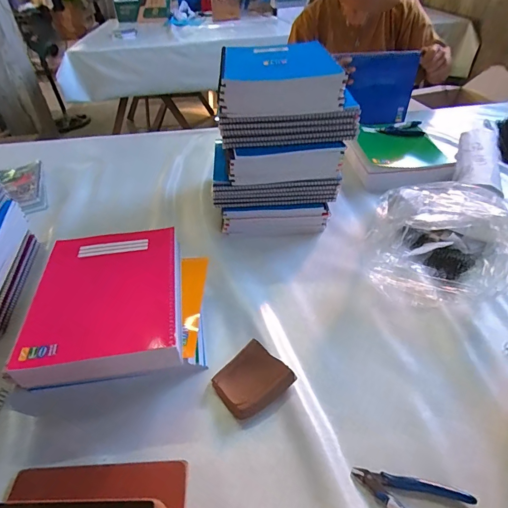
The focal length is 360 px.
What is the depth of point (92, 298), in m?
0.51
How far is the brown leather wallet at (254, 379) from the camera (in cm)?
50.0
